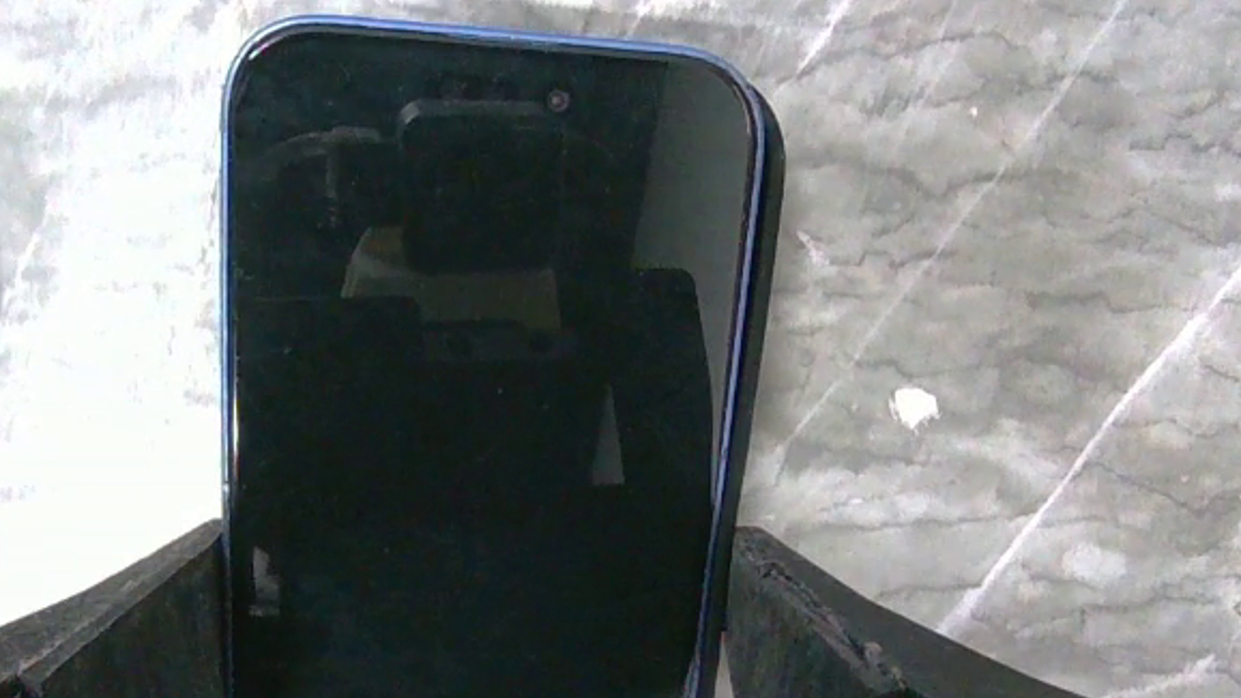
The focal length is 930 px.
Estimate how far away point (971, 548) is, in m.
0.151
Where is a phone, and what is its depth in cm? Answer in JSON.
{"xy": [503, 196], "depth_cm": 12.9}
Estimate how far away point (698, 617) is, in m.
0.142
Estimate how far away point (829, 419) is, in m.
0.149
